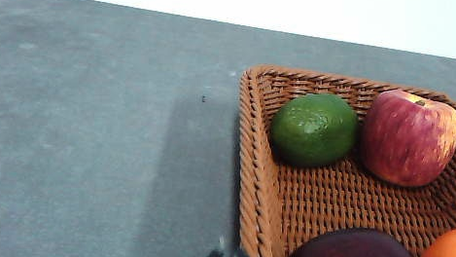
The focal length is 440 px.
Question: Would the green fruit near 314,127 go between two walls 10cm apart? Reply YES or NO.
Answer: YES

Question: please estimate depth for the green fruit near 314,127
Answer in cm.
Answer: 33cm

